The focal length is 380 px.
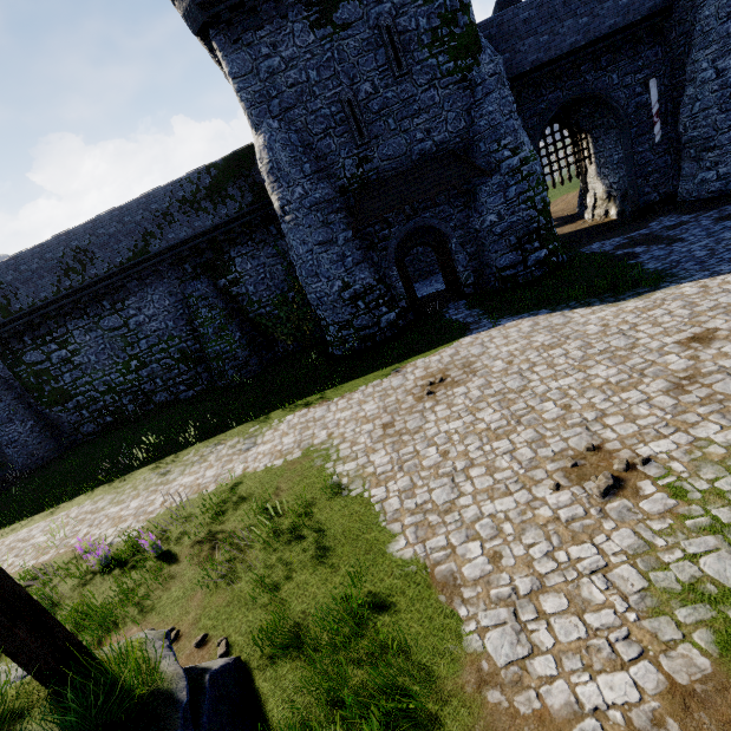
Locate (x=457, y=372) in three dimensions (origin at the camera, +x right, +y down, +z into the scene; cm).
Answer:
(278, 22, 1144)

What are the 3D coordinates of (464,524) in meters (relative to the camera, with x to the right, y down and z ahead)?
(1.70, 2.73, 6.48)

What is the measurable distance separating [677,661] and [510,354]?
26.2 feet

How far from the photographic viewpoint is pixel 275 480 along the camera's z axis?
10023 mm

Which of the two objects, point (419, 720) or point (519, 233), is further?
point (519, 233)

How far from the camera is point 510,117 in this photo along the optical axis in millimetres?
16053

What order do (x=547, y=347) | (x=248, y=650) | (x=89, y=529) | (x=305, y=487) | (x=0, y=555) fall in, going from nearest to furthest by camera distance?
1. (x=248, y=650)
2. (x=305, y=487)
3. (x=547, y=347)
4. (x=89, y=529)
5. (x=0, y=555)

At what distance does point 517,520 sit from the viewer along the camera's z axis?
6.16 m

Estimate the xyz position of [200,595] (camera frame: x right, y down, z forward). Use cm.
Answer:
(-326, 453, 740)

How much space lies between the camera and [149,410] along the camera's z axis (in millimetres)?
22796

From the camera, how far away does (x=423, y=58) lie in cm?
1516

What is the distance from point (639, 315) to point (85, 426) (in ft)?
91.7

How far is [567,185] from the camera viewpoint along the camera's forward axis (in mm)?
40239

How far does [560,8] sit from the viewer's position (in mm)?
17241

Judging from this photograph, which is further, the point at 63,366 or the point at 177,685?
the point at 63,366

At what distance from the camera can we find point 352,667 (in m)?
5.13

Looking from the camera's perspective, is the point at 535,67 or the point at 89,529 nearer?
the point at 89,529

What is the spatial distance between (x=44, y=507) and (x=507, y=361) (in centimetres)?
1898

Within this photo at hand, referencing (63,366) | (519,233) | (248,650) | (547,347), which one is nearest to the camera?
(248,650)

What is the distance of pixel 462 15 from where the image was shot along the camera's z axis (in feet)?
48.5

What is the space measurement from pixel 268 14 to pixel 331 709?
2027 cm

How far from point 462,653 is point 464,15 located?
20.1 metres

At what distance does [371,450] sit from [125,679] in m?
6.27
